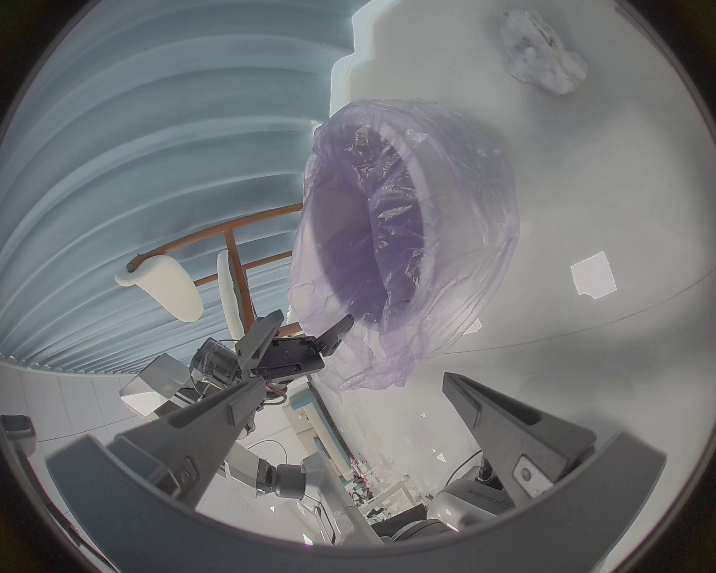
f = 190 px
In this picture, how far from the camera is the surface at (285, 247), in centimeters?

~99.1 cm

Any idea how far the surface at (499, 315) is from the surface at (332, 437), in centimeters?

~404.0 cm

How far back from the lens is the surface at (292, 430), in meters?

~3.366 m

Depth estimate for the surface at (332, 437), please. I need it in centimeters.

~310.6 cm

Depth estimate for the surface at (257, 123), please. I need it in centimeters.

~38.3 cm

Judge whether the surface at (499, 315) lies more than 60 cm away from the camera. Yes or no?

no

